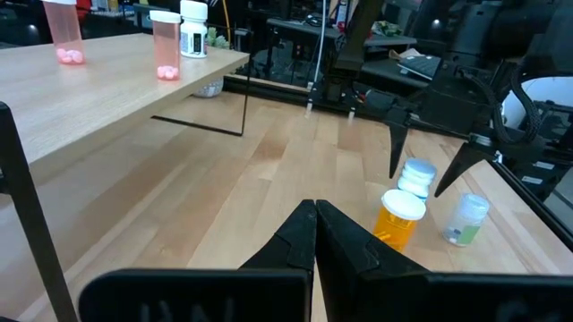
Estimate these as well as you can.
distance from camera to the orange bottle near [397, 217]? Answer in cm.
31.0 centimeters
Must the jaws be moved left so they line up with the orange bottle near [397, 217]?
no
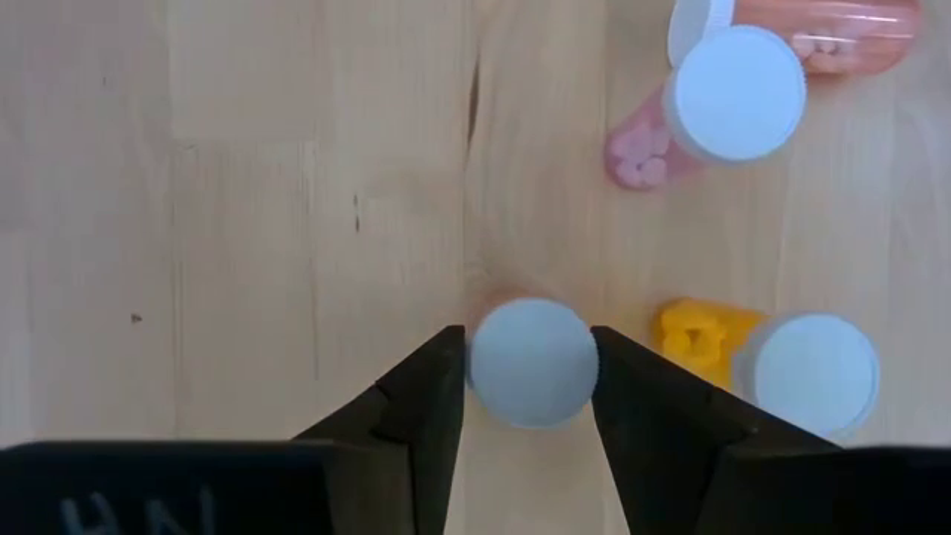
distance from camera to the orange bottle near [812, 376]? Answer in cm.
10.0 centimeters
Must the jaws be moved left so they line up with the orange bottle near [812, 376]?
no
